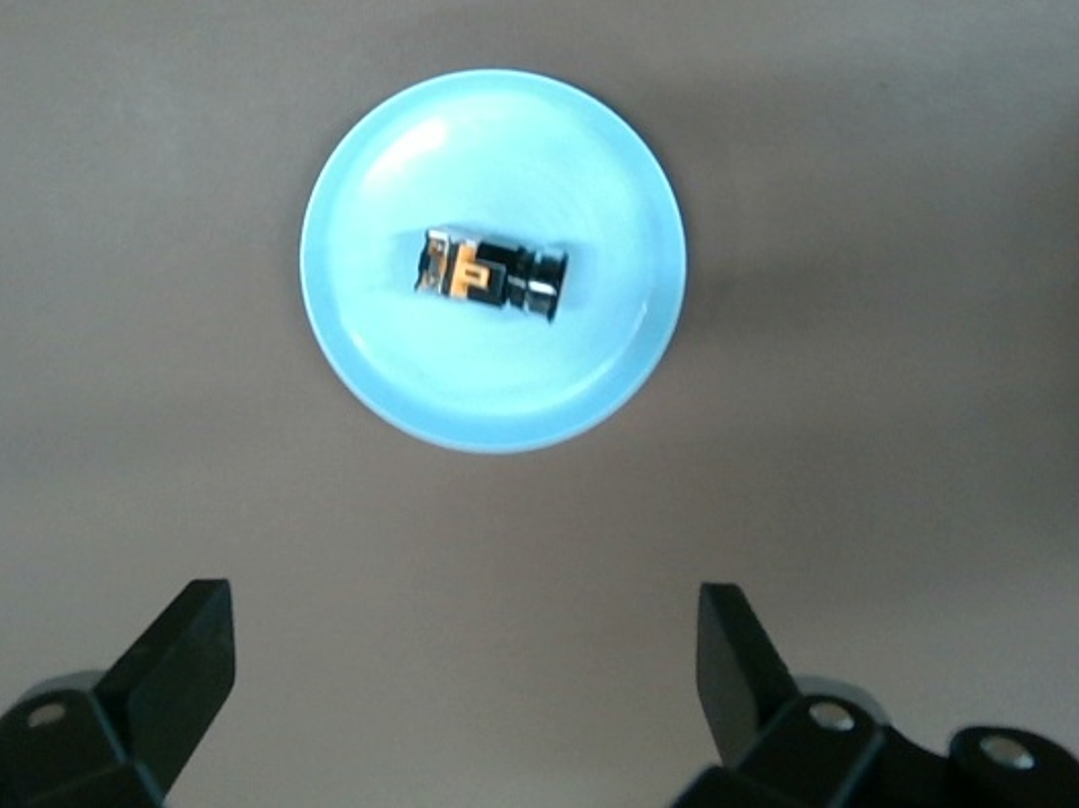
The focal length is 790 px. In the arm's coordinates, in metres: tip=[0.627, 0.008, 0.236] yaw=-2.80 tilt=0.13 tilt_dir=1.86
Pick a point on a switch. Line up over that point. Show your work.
Switch: pixel (492, 272)
Going straight down, the gripper lands at: (497, 347)
Error right in the image ≈ 0.001 m
Error up in the image ≈ 0.043 m
Image right, in the arm's axes = (cos(yaw), sin(yaw)) = (cos(-2.80), sin(-2.80)) = (-0.942, -0.335)
Image up, in the arm's axes = (-sin(yaw), cos(yaw)) = (0.335, -0.942)
Move = error right · image right + error up · image up = 0.001 · (-0.942, -0.335) + 0.043 · (0.335, -0.942) = (0.013, -0.041) m
Target = tip + move = (0.627, 0.008) + (0.013, -0.041) = (0.640, -0.033) m
Distance to move = √(0.013² + (-0.041)²) = 0.043 m
Already lined up (within 0.02 m)? 0.043 ≥ 0.02, so no
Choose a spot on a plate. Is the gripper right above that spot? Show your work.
Plate: pixel (468, 411)
Going straight down, the gripper lands at: (497, 347)
Error right in the image ≈ -0.015 m
Error up in the image ≈ -0.033 m
Image right, in the arm's axes = (cos(yaw), sin(yaw)) = (cos(-2.80), sin(-2.80)) = (-0.942, -0.335)
Image up, in the arm's axes = (-sin(yaw), cos(yaw)) = (0.335, -0.942)
Move = error right · image right + error up · image up = -0.015 · (-0.942, -0.335) + (-0.033) · (0.335, -0.942) = (0.003, 0.036) m
Target = tip + move = (0.627, 0.008) + (0.003, 0.036) = (0.630, 0.044) m
Distance to move = √(0.003² + 0.036²) = 0.036 m
Lined up (within 0.02 m)? 0.036 ≥ 0.02, so no
